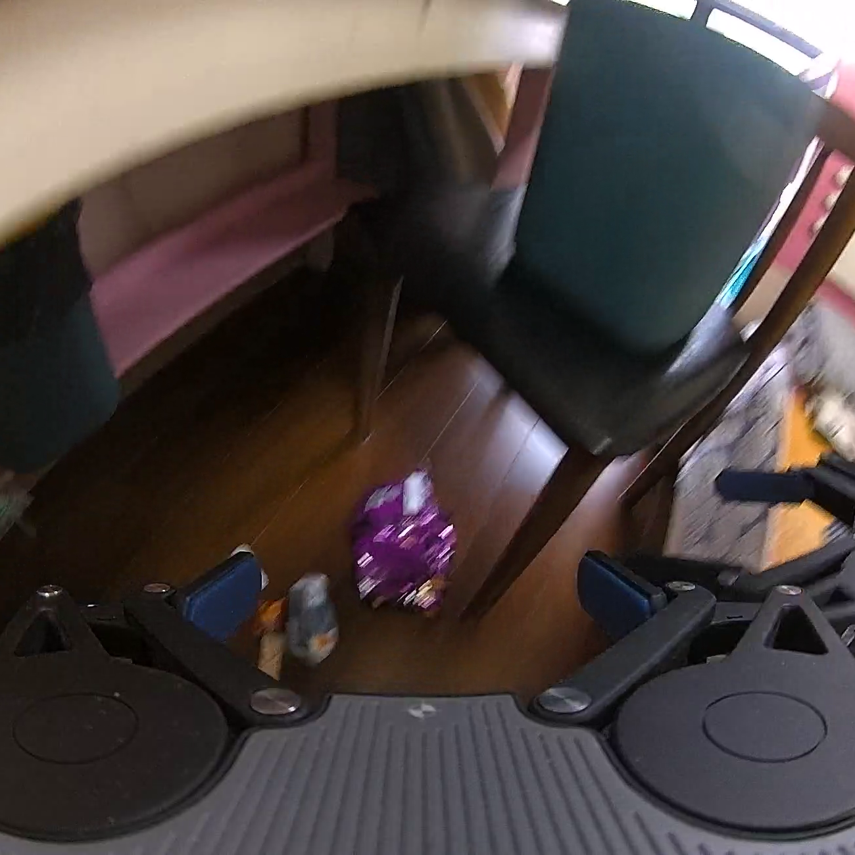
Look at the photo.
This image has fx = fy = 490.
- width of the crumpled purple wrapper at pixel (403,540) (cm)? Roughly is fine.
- I'd say 15 centimetres.
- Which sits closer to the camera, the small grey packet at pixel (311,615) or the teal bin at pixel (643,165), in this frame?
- Looks like the teal bin.
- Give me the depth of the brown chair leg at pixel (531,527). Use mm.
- Looks like 498 millimetres.
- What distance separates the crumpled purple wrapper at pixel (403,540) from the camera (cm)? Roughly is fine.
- Approximately 68 centimetres.
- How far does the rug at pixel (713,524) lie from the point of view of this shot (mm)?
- Close to 487 millimetres.
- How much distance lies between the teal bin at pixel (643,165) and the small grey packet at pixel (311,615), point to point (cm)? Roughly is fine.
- Roughly 63 centimetres in a straight line.
